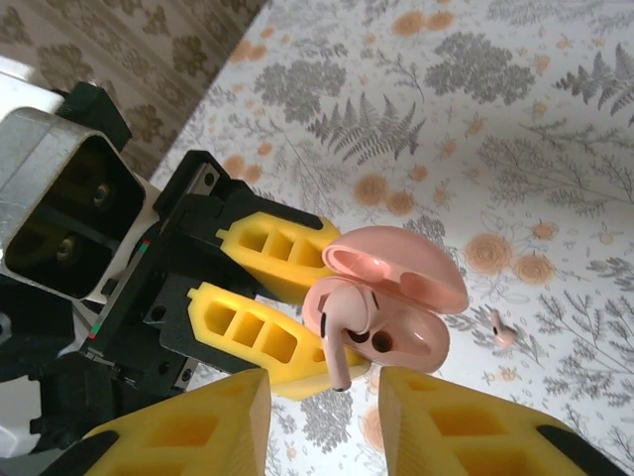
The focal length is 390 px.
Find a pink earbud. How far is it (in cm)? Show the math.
Location: (351, 307)
Edges: (327, 368), (361, 285)
Size in the image = sqrt((361 - 327)^2 + (368 - 285)^2) = 90 px
Actual size: about 2.8 cm
Distance from the camera = focal length * actual size / size in the image = 390 * 2.8 / 90 = 12.1 cm
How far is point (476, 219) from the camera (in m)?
0.390
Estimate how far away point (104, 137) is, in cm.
10.2
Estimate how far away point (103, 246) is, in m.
0.119
